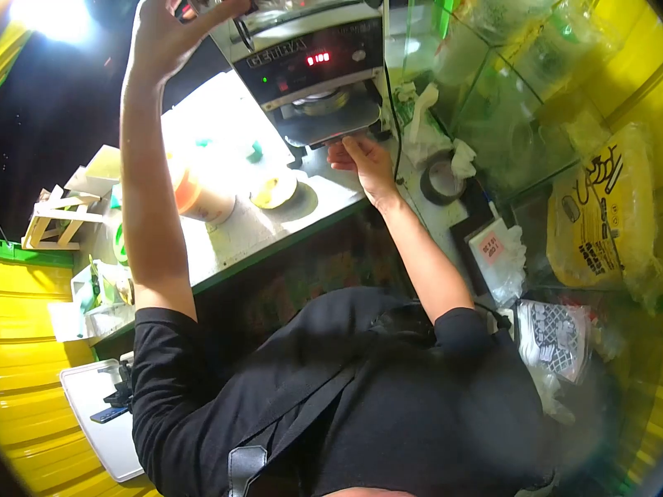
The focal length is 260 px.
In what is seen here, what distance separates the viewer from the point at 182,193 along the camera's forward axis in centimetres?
40.2

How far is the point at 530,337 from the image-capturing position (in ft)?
1.435

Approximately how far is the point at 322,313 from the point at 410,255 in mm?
177

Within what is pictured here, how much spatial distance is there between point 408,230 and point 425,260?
0.059 meters

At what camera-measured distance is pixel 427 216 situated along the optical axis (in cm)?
53.0

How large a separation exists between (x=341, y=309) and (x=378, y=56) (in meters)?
0.391

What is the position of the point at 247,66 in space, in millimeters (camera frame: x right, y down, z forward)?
(-110, -233, 255)

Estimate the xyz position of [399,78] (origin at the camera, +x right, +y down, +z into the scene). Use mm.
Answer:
(186, -467, 570)

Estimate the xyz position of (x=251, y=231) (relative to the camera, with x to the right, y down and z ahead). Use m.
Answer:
(-0.189, -0.039, 0.583)

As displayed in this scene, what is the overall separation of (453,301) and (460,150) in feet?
1.067

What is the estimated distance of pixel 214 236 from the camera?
0.600 metres

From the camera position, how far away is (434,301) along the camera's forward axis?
396 mm

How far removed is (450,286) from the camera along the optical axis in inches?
14.91

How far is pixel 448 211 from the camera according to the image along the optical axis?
1.721ft

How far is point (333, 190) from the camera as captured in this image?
57.3 cm

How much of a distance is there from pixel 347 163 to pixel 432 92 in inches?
8.25

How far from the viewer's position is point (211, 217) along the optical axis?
0.534 meters

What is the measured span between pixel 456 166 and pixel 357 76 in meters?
0.277
